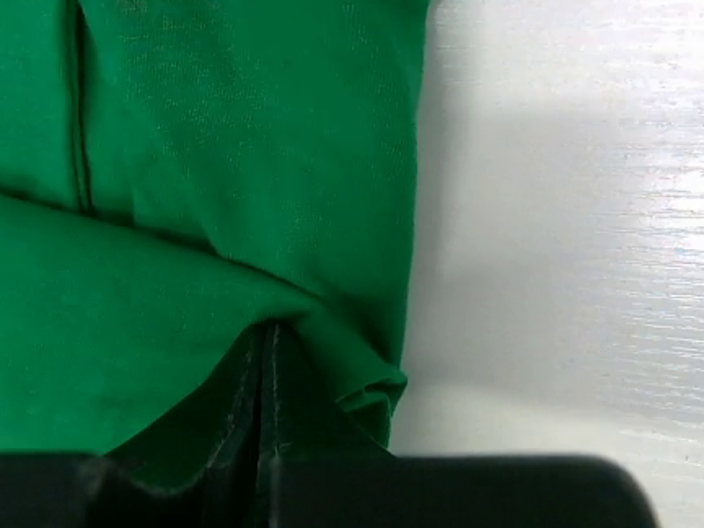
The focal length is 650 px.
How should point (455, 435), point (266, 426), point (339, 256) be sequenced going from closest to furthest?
point (266, 426), point (339, 256), point (455, 435)

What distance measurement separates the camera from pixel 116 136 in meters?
0.141

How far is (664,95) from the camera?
0.112 metres

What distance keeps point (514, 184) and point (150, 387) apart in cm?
9.9

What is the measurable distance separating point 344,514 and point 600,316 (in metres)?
0.113

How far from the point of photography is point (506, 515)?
0.033m

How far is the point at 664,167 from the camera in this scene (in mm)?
118

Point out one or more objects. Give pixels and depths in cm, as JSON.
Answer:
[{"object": "hem", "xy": [377, 391], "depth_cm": 14.1}]

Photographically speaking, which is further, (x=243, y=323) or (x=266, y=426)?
(x=243, y=323)

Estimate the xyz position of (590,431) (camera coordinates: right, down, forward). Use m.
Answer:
(0.052, 0.036, 0.146)

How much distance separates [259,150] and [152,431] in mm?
63

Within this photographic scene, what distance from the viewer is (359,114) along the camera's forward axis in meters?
0.120

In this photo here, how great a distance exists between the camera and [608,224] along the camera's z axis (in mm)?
124

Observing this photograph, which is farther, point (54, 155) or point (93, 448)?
point (93, 448)

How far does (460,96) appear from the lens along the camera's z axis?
0.396 feet

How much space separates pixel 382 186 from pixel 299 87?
0.025m

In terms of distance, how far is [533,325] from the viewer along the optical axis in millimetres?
138

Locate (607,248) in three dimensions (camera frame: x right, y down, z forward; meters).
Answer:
(0.048, -0.003, 0.127)
